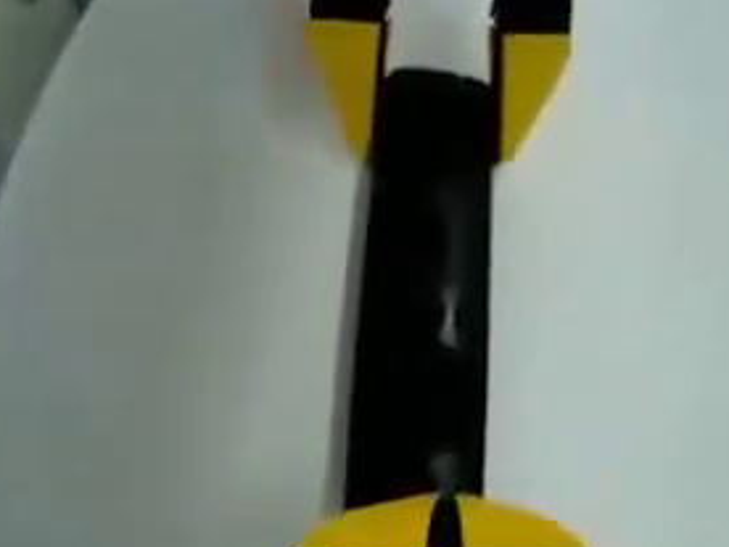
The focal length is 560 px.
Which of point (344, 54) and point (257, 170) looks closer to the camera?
point (344, 54)

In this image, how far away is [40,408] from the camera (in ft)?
0.509

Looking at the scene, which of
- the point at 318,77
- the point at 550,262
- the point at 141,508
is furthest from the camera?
the point at 318,77

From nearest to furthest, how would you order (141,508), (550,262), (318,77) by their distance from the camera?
(141,508), (550,262), (318,77)

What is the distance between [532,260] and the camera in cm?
17.1

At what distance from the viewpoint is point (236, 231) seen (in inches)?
6.84

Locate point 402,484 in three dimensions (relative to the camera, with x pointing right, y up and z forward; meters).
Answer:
(0.009, -0.055, 0.139)

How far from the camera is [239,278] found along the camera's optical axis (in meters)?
0.169

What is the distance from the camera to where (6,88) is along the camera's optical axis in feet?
0.841

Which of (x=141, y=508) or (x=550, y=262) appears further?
(x=550, y=262)

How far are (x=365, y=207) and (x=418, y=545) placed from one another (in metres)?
0.112

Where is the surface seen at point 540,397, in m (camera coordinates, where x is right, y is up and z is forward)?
(0.051, -0.038, 0.158)

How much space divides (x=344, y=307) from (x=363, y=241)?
0.022 m

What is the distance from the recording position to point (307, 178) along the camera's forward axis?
18.0 cm

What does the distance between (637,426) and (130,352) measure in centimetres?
15.8

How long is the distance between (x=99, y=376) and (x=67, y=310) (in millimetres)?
25

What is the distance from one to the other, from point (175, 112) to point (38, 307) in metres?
0.084

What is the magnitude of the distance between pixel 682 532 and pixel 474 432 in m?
0.081

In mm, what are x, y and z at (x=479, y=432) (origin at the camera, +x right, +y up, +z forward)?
(30, -43, 144)

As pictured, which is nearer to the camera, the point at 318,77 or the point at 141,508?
the point at 141,508

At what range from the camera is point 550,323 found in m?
0.165

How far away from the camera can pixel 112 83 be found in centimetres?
19.2

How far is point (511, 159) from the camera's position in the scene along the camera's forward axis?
17.3cm
